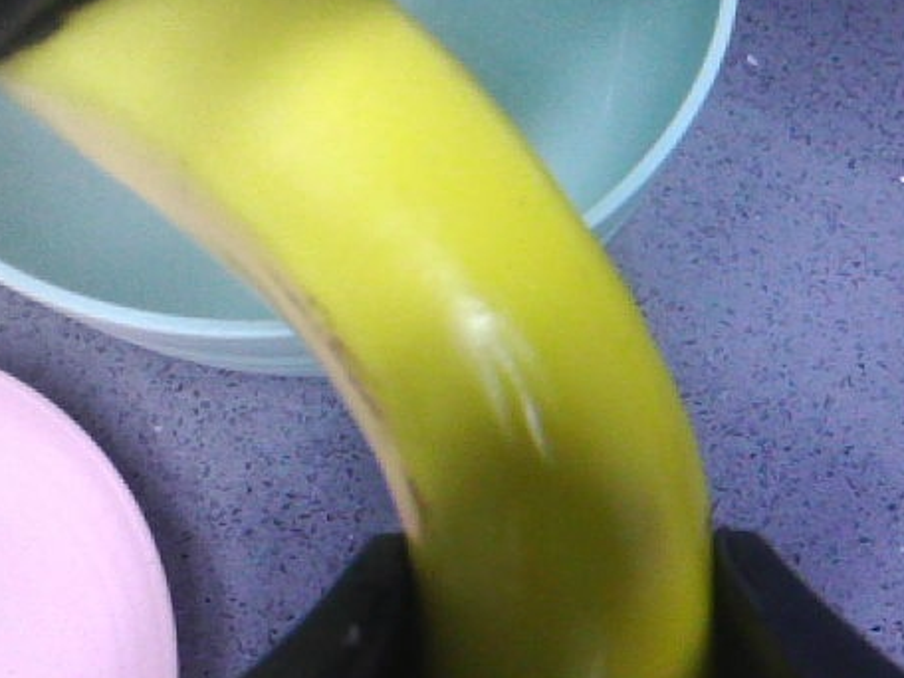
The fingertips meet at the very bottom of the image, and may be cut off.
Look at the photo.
Compute the left/right, up/down and forward/back components of the move to the banana located at x=248, y=84, in the hand frame. (in centimeters) Answer in JSON. Count right and up and forward as positive. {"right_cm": -2.7, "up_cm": 6.5, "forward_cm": -0.6}
Report the bowl located at x=595, y=36's offset above or below the gripper's aim line in the gripper's own frame. (in centimeters) Answer in JSON. Positive means up. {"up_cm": 6.4}
In the approach direction, what's the distance between the fingertips and the bowl located at x=595, y=36 in centimeters? Answer in JSON. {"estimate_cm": 19.3}
hmm, the bowl located at x=595, y=36... left of my hand or right? Answer in JSON. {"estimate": "right"}
